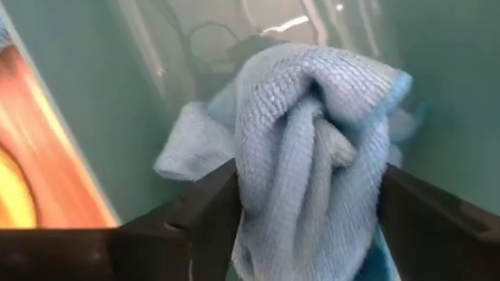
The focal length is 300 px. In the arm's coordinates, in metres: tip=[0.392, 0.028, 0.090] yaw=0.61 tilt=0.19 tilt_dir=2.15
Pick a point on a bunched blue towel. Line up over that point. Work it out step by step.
Bunched blue towel: pixel (308, 154)
Spot straight below the gripper: (311, 169)
Error right in the picture: about -0.003 m
Error up in the picture: about 0.012 m
Picture right, in the arm's axes = (cos(yaw), sin(yaw)) = (cos(0.61), sin(0.61)) = (0.820, 0.573)
Picture up, in the arm's axes = (-sin(yaw), cos(yaw)) = (-0.573, 0.820)
Move = error right * picture right + error up * picture up = -0.003 * (0.820, 0.573) + 0.012 * (-0.573, 0.820) = (-0.009, 0.008) m
Target = tip + move = (0.392, 0.028) + (-0.009, 0.008) = (0.383, 0.036) m
Length of the move = sqrt((-0.009)^2 + 0.008^2) = 0.012 m
Lined up before moving (within 0.02 m)? 0.012 < 0.02, so yes
